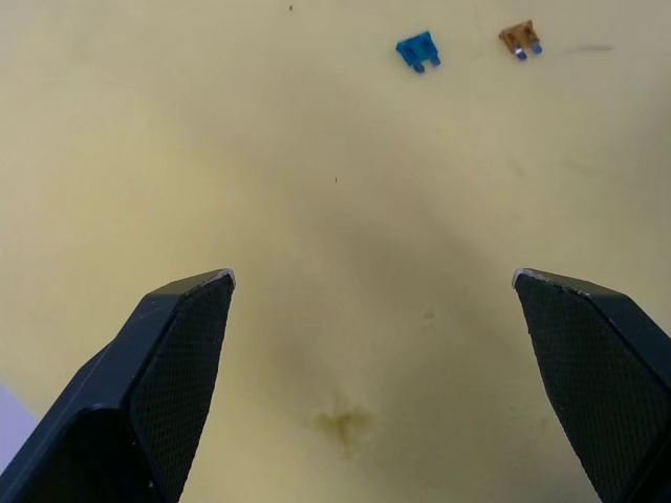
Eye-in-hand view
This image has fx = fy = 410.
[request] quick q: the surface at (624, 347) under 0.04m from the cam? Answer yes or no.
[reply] No.
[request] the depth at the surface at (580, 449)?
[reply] Roughly 0.076m from the viewpoint.
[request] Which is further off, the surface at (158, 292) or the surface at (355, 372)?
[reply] It's the surface at (355, 372).
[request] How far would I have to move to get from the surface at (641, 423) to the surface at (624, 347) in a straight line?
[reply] roughly 0.011m
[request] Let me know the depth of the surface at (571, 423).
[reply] Depth: 0.079m.
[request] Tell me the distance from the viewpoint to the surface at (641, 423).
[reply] Its depth is about 0.060m.
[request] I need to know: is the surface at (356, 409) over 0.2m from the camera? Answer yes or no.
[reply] No.
